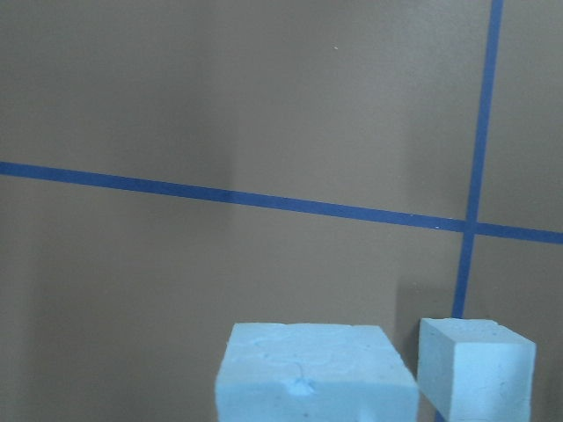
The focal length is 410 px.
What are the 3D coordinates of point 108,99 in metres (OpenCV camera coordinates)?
(-0.135, -0.088, 0.318)

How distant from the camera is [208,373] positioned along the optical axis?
0.332 metres

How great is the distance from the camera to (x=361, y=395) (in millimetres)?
143

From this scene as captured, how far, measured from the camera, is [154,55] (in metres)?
0.320

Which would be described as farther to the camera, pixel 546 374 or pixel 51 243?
pixel 546 374

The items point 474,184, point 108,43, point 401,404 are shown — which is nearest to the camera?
point 401,404

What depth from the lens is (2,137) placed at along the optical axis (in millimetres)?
313

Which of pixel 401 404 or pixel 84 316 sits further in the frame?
pixel 84 316

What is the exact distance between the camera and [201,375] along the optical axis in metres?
0.332

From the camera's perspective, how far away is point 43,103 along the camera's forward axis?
1.032 ft

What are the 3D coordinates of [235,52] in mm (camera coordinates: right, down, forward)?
(-37, -127, 324)

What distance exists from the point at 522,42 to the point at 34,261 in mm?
435

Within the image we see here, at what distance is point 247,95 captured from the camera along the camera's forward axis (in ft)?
1.070

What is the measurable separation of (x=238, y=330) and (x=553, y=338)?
315 mm

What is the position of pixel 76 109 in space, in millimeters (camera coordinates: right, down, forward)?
(-159, -80, 317)

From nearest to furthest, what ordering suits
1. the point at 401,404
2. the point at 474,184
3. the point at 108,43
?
the point at 401,404 < the point at 108,43 < the point at 474,184

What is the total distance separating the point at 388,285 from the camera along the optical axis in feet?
1.121

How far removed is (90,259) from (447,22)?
347 millimetres

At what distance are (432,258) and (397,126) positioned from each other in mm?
114

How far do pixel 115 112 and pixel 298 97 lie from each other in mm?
144

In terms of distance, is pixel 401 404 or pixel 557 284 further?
pixel 557 284

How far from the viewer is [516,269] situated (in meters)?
0.350

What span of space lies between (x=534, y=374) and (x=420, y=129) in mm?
237
